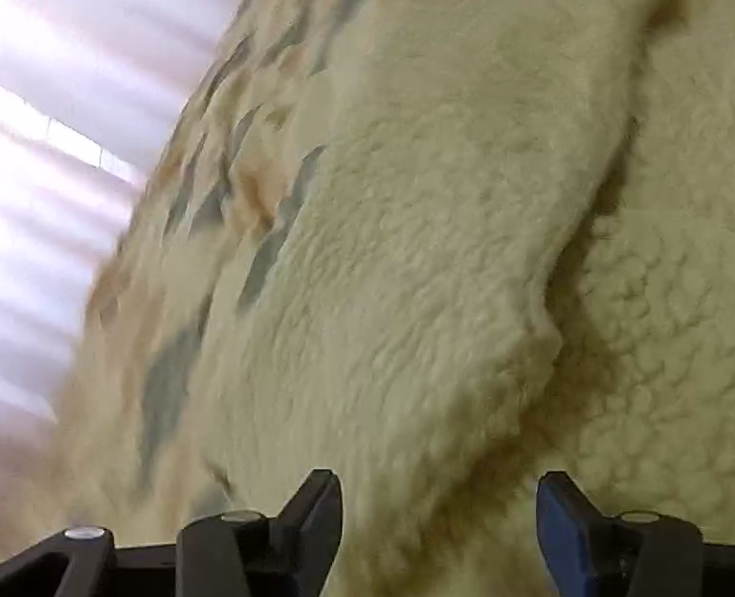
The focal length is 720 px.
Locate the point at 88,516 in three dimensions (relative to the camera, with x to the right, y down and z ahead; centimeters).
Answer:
(-33.0, 25.0, 76.3)

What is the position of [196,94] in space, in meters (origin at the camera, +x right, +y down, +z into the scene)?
(-0.321, -0.377, 1.266)

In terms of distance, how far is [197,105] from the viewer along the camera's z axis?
1.194 meters

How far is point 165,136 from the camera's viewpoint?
6.185 feet

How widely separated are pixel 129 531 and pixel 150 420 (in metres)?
0.110

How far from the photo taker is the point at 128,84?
182.2 centimetres

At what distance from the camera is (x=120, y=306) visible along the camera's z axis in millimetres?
1072

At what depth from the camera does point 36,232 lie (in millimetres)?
1778

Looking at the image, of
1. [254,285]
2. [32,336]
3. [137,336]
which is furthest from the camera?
[32,336]

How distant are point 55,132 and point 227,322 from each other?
4.892ft

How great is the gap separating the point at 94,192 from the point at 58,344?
1.391 ft

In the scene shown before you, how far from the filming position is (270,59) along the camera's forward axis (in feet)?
3.111

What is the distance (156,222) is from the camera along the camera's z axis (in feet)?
3.567

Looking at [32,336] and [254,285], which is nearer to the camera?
[254,285]

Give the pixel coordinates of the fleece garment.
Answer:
(691, 238)

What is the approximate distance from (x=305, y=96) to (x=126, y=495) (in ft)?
1.382

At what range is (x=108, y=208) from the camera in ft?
6.065
